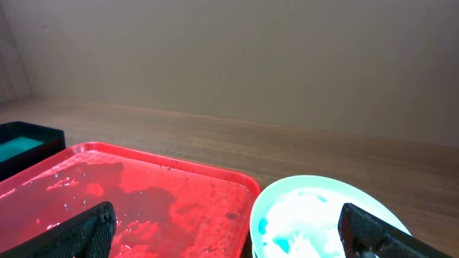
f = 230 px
How far sideways must you move the gripper to be aligned with the red tray seen at (180, 166)? Use cm.
8.9 to the left
What forward distance along the tool axis separates the fingertips from the red tray seen at (180, 166)? Use cm. Number only.
29.0
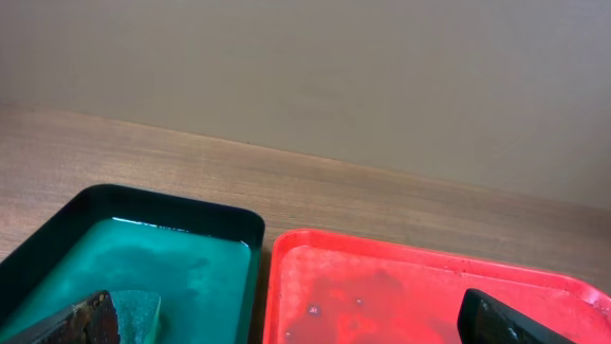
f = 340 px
How far sideways must you move the gripper to be aligned with the sponge seen at (139, 314)? Use cm.
11.4 to the left
What forward distance along the tool axis separates the fingertips from the sponge seen at (139, 314)? Use cm. Number only.
12.0
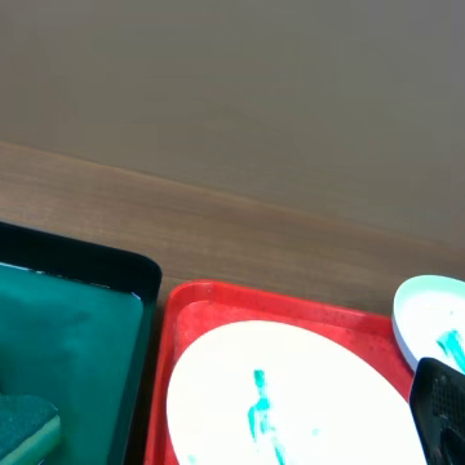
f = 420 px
How far sideways must you move the gripper to be aligned with the white plate seen at (308, 375)? Use cm.
8.5 to the right
What forward distance along the tool axis separates the fingertips from the white plate seen at (308, 375)? Use cm. Number only.
18.3
